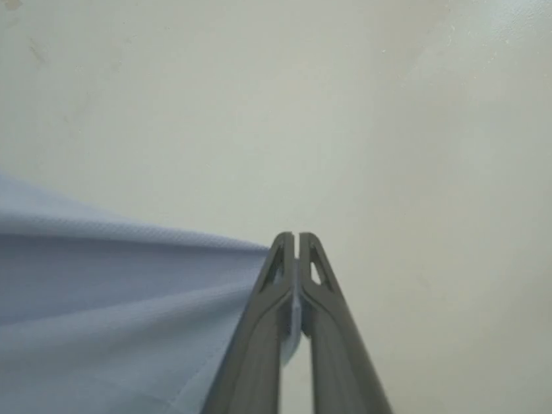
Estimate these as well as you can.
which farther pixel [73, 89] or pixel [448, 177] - Pixel [448, 177].
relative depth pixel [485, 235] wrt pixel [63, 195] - 4 inches.
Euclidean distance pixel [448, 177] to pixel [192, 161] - 12 inches.
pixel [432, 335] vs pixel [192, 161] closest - Pixel [192, 161].
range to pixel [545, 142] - 17 inches.
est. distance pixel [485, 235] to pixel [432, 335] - 6 inches.
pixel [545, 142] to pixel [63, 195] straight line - 24 inches.
